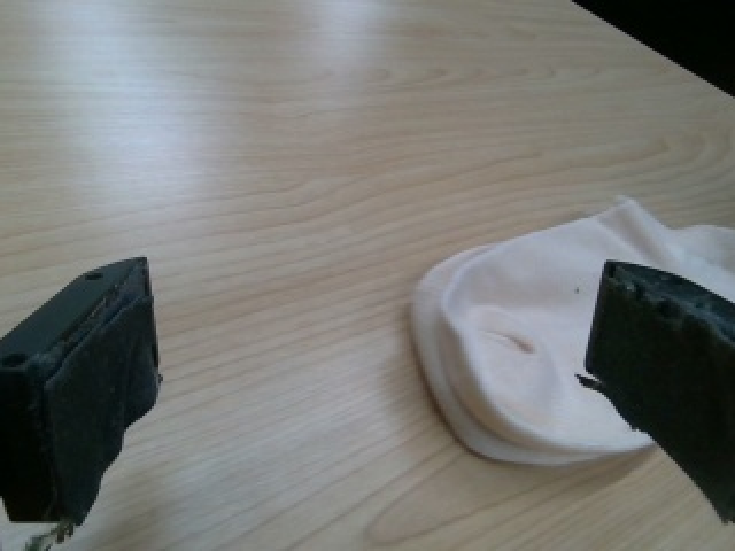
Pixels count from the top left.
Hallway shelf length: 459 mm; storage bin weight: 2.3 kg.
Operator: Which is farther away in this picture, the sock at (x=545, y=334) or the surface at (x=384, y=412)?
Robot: the sock at (x=545, y=334)
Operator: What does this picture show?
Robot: A pale, folded piece of fabric that looks like a sock lies on a light wood-grain surface between two black gripper fingers.
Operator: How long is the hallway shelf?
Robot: 459 mm
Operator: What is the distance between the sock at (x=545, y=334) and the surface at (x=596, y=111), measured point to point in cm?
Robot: 25.3 cm
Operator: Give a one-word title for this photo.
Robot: Gripper
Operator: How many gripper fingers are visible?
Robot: There are two gripper fingers in view.
